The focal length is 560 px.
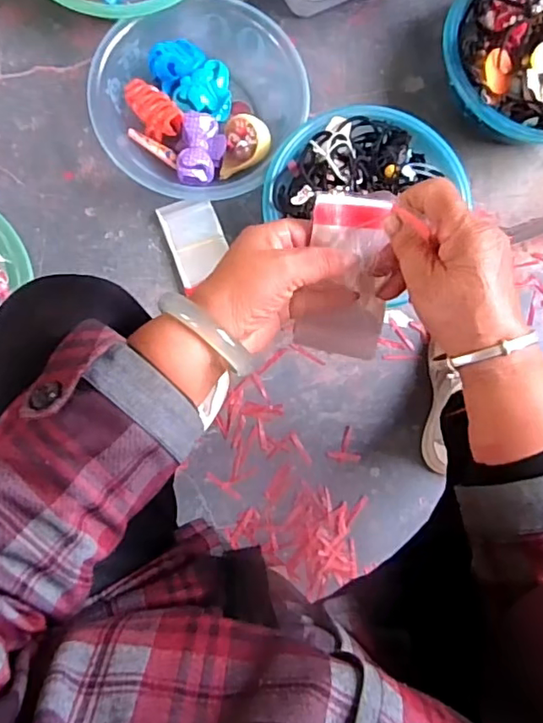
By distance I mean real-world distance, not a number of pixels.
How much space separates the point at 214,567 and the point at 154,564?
4.9 cm

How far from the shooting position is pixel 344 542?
2.706 ft

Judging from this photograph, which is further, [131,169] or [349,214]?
[131,169]

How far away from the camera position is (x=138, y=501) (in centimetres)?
34.9

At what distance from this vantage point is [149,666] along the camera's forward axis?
10.48 inches

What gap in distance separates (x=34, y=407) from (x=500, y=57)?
607mm

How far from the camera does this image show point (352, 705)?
0.841ft

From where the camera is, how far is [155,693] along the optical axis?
254 millimetres

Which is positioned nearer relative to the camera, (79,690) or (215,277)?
(79,690)

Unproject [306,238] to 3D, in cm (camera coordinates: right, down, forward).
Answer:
(2.4, -8.5, 37.8)

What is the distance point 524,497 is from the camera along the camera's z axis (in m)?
0.317

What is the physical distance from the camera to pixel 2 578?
11.72 inches

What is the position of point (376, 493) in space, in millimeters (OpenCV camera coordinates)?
(155, 194, 841)

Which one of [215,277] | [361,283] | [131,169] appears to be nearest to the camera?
[215,277]

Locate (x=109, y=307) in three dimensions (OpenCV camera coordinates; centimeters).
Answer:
(-12.0, -4.0, 40.7)

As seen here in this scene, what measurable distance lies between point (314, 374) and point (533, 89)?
462 mm

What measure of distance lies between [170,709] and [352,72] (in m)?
0.703

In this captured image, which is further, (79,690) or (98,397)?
(98,397)

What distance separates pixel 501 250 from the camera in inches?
12.79

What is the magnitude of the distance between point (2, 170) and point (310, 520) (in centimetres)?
61.7

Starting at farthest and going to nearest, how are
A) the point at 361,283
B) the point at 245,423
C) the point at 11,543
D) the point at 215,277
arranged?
1. the point at 245,423
2. the point at 361,283
3. the point at 215,277
4. the point at 11,543

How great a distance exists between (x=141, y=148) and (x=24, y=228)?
0.165m

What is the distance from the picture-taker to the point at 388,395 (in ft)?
2.803
